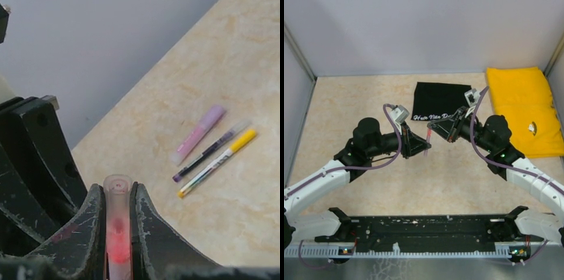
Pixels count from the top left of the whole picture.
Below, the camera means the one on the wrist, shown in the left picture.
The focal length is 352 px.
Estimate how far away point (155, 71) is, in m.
0.761
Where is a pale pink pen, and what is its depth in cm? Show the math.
Location: (200, 134)
Edges: (174, 159), (221, 106)
Apparent span = sqrt((221 - 174)**2 + (159 - 106)**2) = 71 px
True span ~ 11.2 cm
Distance = focal length * true span / apparent span = 352 * 11.2 / 71 = 55.5 cm
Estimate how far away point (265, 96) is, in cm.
53.1
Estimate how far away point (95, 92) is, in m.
0.802
